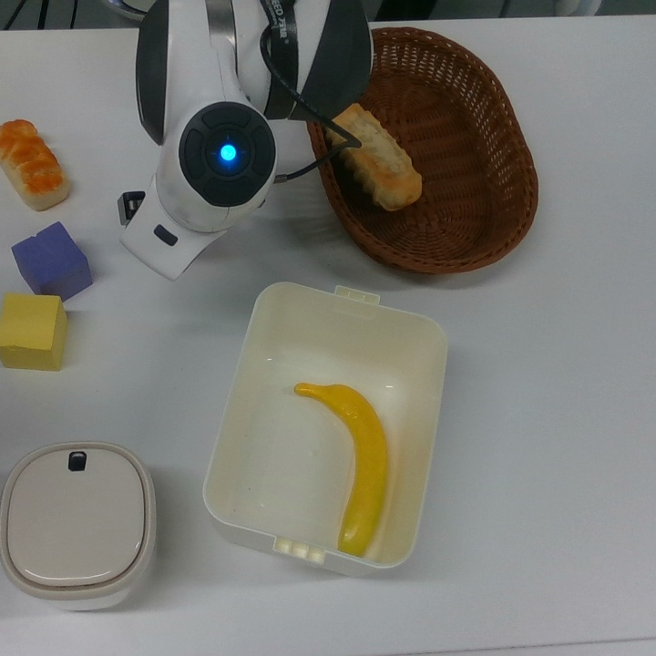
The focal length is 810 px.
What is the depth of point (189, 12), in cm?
59.1
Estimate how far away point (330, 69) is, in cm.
60.5
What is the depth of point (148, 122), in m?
0.618
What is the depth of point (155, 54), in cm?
59.7
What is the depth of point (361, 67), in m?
0.614
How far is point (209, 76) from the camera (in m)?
0.573
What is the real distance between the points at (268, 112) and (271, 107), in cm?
0.8
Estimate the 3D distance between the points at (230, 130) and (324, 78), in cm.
9.9
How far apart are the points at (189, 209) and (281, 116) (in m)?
0.117
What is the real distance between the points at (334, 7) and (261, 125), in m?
0.118
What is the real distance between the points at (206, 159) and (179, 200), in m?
0.048
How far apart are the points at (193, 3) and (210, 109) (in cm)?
9.6
